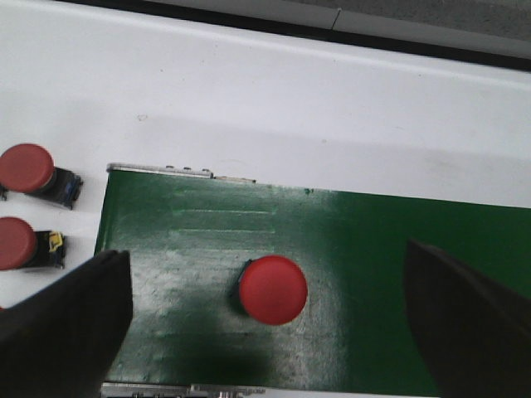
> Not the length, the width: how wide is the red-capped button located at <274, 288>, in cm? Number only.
3.9
